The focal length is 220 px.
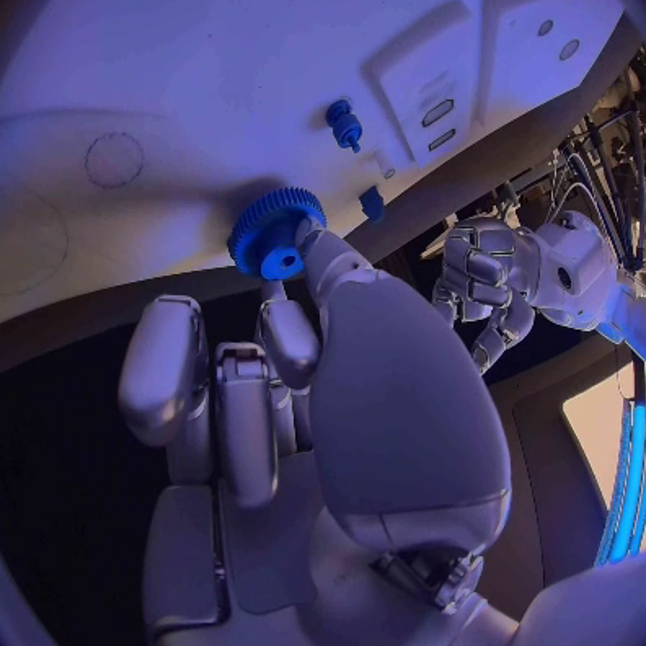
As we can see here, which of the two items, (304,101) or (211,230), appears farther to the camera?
(211,230)

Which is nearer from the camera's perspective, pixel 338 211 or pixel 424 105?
pixel 424 105

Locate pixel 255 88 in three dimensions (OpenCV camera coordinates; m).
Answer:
(-0.026, -0.069, 0.062)

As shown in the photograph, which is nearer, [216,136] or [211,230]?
[216,136]

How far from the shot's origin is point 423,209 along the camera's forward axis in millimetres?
333

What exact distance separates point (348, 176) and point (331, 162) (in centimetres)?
2.8

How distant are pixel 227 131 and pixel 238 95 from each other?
0.049ft

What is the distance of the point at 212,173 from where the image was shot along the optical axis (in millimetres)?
89

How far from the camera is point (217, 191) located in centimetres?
10.1

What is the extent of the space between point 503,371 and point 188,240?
313.3cm

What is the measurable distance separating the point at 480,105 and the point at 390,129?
7.8cm

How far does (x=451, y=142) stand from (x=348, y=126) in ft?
0.386

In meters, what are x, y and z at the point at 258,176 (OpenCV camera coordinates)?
(-0.036, -0.064, 0.108)

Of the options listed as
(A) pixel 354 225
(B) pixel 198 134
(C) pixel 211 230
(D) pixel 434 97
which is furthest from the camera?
(A) pixel 354 225

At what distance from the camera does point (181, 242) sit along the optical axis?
118mm

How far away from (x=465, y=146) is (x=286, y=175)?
0.609 ft

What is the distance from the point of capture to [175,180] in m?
0.078

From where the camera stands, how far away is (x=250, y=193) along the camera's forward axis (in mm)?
117

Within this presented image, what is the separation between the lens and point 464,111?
0.104m

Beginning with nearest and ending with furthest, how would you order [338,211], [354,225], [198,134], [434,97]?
1. [198,134]
2. [434,97]
3. [338,211]
4. [354,225]

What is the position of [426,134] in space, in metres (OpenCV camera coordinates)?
(0.071, -0.105, 0.121)

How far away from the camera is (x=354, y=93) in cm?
8.2

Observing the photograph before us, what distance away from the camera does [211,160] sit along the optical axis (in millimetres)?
81
